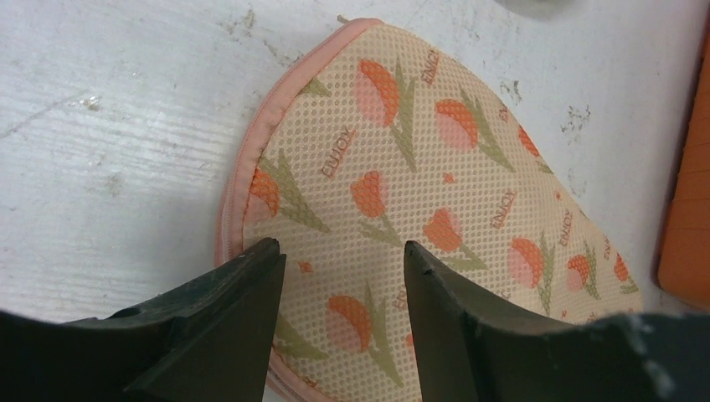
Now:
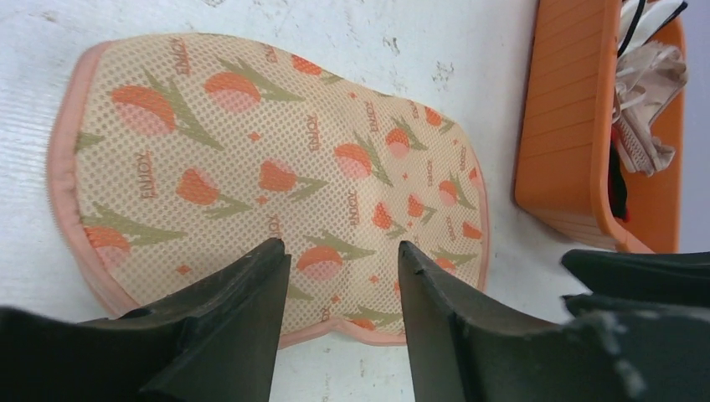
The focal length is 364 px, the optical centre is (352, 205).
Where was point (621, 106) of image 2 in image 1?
out of view
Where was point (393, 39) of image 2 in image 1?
[513, 83]
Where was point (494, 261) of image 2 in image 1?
hidden
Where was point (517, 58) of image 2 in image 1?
[676, 88]
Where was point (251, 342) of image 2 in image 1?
on the gripper
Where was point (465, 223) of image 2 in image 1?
hidden
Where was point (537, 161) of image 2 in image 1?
[704, 236]
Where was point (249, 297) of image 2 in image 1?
on the gripper
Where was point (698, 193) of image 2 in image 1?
out of view
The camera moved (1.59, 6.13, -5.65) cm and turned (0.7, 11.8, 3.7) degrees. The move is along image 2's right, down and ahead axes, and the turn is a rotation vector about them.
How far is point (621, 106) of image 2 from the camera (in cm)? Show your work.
Same point in image 1: out of view, so can't triangulate
Depth by eye ~ 38.0 cm
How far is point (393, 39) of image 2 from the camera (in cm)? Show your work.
Same point in image 1: (513, 83)
Lens distortion: small
With the camera's turn undone = (513, 83) rotated by (-0.7, -11.8, -3.7) degrees = (422, 88)
Disparity in y = 88 - 39 = 49 px
Pixels from centre = 88 - 205 = -117 px
Depth = (focal length * move down - pixels from centre * move ahead) / disparity = (364 * 6.13 - (-117) * (-5.65)) / 49 = (2231.32 - 661.05) / 49 = 1570.27 / 49 = 32.0 cm
